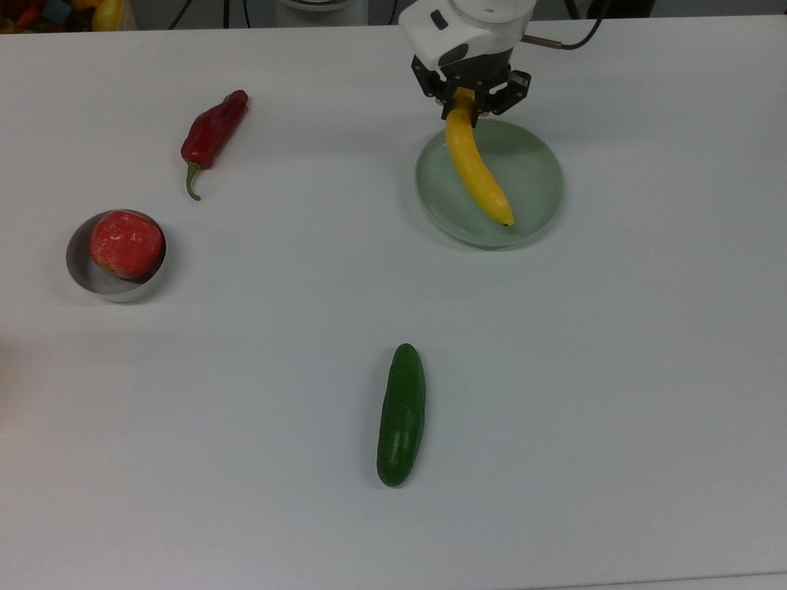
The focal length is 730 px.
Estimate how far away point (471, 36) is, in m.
0.70
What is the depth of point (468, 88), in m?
0.84
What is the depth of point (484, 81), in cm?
81.5
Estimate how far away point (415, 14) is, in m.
0.71
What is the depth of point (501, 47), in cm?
72.8
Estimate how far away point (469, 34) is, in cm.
69.7
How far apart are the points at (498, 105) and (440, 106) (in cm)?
7.8
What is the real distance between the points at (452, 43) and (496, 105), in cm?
17.3
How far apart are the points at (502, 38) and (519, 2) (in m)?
0.05
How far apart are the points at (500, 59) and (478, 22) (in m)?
0.07
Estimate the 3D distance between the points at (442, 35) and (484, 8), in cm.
4.7
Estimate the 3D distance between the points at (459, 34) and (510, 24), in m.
0.05
